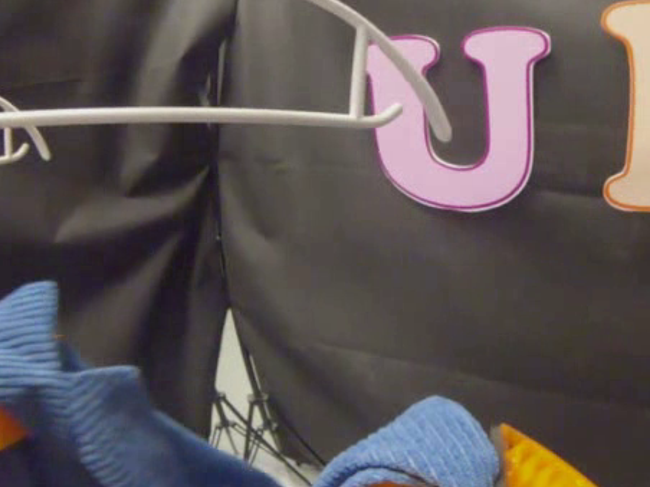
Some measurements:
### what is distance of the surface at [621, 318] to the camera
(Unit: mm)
519 millimeters

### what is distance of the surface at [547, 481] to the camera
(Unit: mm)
89 millimeters

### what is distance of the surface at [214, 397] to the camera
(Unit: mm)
938 millimeters

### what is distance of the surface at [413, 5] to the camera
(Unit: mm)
584 millimeters

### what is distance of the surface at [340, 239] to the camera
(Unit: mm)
777 millimeters

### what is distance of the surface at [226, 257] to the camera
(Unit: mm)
975 millimeters

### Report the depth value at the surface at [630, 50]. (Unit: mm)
401 millimeters

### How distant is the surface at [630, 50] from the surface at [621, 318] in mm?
406 millimeters

